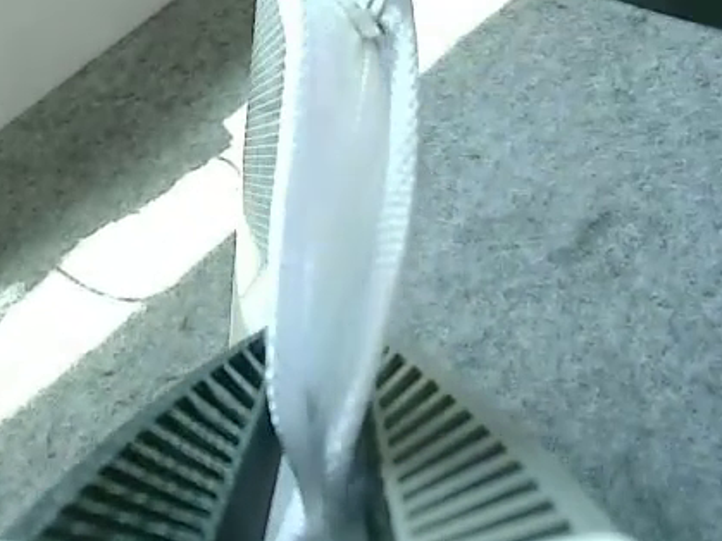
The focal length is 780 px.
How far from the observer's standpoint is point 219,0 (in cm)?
48.3

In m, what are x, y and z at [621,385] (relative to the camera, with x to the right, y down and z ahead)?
(0.091, 0.040, 0.279)

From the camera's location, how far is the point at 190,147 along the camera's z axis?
1.333ft

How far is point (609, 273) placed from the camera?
1.002 feet

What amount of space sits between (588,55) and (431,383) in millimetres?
314

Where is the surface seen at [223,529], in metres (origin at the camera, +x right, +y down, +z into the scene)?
(-0.016, 0.029, 0.090)

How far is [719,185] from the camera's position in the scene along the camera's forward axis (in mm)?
318

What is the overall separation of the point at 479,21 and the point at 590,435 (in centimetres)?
23.8

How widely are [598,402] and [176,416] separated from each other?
206 millimetres

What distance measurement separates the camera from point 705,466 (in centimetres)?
25.8

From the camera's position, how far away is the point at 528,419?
11.00 inches

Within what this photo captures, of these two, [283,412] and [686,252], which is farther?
[686,252]

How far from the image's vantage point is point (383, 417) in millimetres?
105

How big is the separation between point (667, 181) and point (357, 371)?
25.5 centimetres

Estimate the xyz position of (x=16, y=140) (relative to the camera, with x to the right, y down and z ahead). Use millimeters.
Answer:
(-200, -75, 442)

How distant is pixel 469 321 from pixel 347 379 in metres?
0.203

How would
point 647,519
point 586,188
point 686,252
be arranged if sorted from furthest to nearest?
point 586,188 → point 686,252 → point 647,519

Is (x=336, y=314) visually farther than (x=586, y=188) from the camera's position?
No

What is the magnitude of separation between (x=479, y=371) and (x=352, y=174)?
0.198m

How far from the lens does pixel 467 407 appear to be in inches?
4.08

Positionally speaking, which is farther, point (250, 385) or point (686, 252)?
point (686, 252)

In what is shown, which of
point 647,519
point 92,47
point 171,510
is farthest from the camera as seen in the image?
point 92,47

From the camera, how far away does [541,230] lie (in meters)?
0.324
